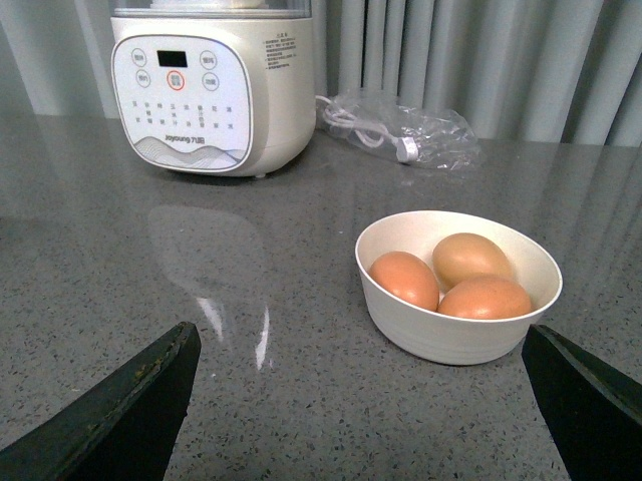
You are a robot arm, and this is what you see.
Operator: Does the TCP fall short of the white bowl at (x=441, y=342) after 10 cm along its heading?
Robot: no
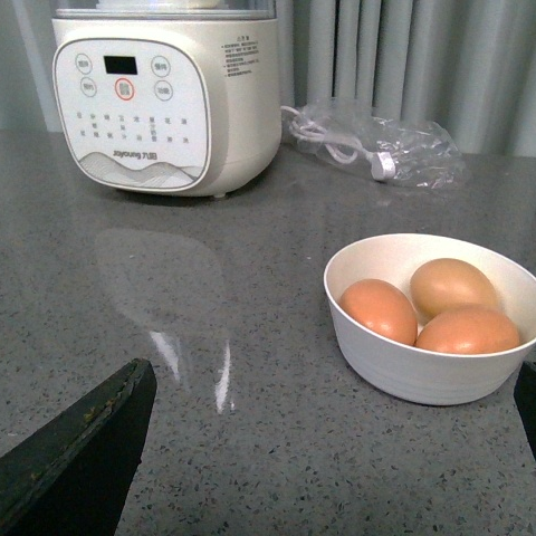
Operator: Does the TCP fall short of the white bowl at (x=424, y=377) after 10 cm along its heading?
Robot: no
